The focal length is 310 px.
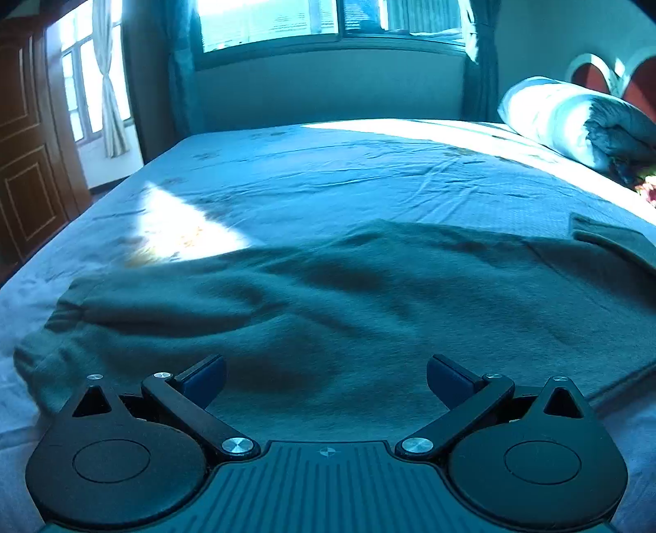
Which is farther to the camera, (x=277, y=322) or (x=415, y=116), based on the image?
(x=415, y=116)

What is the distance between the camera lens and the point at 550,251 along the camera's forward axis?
25.2 centimetres

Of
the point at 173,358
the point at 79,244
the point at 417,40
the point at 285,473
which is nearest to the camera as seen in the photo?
the point at 285,473

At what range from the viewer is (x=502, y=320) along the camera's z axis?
197 mm

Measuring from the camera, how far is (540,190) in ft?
1.43

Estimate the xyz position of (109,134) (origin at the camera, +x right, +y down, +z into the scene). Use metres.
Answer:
(-2.419, -1.672, 2.451)

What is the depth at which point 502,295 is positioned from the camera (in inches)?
8.48

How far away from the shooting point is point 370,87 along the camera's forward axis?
1.42m

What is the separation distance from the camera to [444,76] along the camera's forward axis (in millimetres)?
1394

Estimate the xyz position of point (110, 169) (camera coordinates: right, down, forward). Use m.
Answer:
(-2.510, -1.336, 2.710)

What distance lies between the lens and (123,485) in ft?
0.13

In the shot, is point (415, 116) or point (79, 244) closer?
point (79, 244)

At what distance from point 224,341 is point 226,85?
1.67 m

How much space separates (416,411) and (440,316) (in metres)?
0.07

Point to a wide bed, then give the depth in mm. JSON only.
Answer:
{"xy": [349, 163], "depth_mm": 550}

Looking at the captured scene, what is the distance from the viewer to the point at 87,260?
0.35 metres

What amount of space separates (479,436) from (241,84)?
1769 mm

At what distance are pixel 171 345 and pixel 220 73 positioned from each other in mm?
1685
